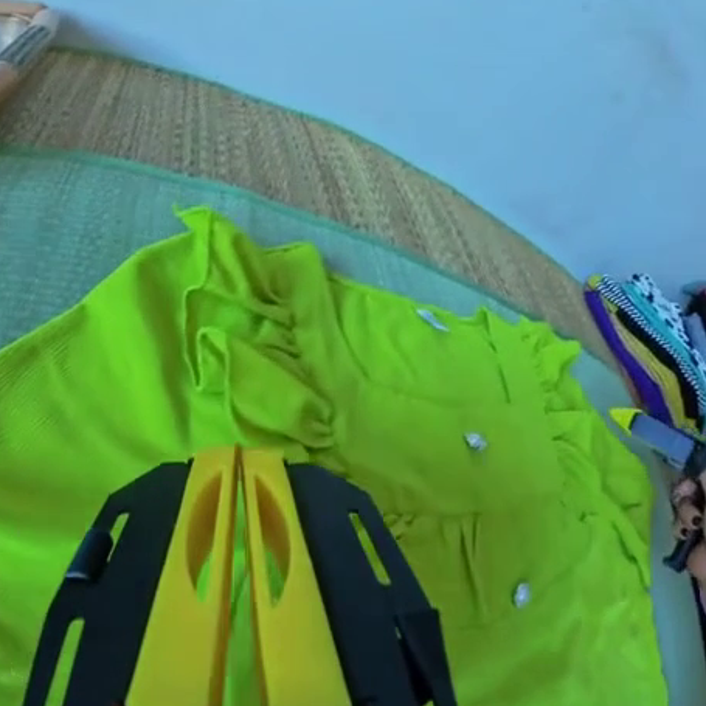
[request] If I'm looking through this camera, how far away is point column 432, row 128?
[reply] 28.8 inches
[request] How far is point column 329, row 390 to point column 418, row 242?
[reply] 13.2 inches
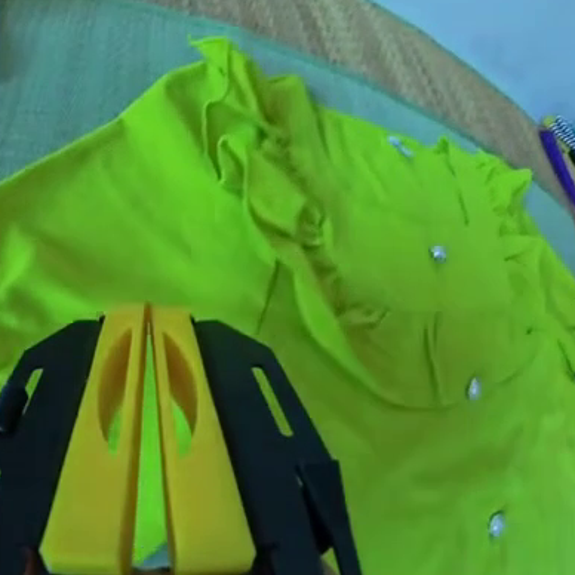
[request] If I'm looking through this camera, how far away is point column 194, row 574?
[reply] 2.2 inches
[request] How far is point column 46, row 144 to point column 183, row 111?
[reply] 4.2 inches
